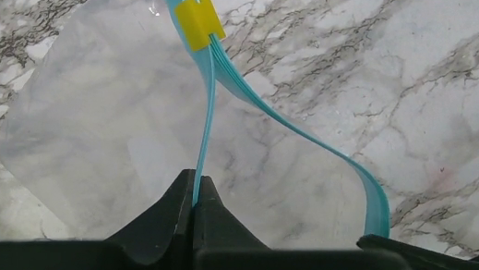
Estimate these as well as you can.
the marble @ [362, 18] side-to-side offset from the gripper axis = 15.0 cm to the right
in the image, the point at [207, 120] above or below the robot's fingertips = above
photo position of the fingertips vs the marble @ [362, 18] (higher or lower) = lower
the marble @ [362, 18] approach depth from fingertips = 22.4 cm
